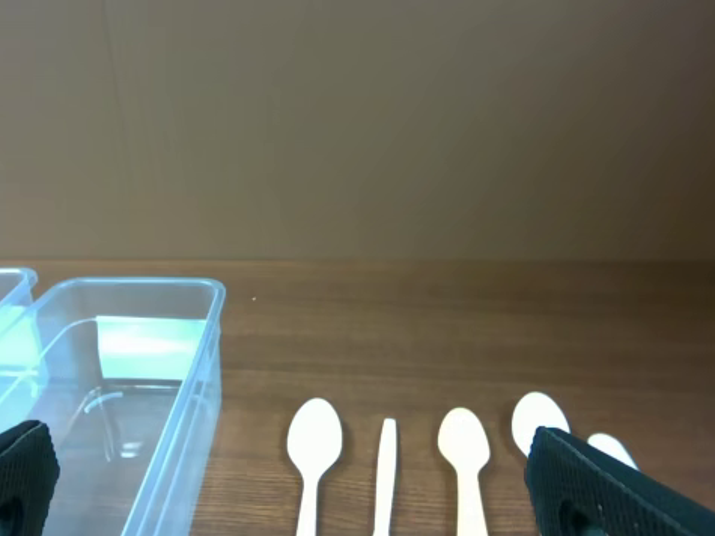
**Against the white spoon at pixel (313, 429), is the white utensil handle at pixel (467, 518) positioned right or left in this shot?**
right

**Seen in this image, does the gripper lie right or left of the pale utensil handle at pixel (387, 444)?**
left

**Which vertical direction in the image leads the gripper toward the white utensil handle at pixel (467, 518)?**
down

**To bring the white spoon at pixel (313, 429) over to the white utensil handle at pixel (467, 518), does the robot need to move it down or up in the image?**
down

